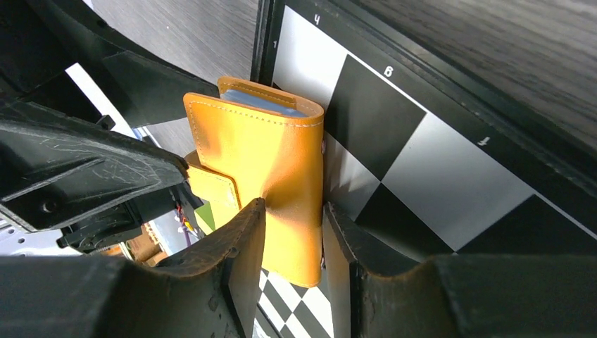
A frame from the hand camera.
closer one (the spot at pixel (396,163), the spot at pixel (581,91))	the spot at pixel (581,91)
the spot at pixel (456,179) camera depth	9.4 centimeters
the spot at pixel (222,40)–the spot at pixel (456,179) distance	17.7 centimeters
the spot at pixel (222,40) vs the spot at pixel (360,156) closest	the spot at pixel (360,156)
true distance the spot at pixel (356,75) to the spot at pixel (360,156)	3.2 centimeters
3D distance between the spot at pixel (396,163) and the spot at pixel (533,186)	4.1 centimeters
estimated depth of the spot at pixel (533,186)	7.9 centimeters
